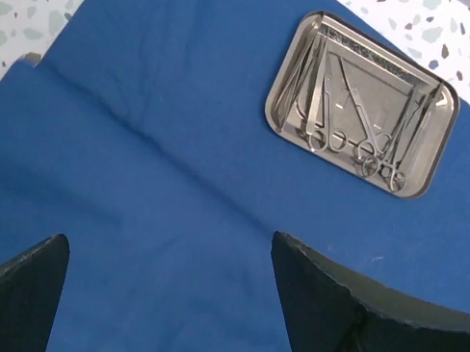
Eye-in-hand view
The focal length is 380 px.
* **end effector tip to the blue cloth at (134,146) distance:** 27.9 cm.
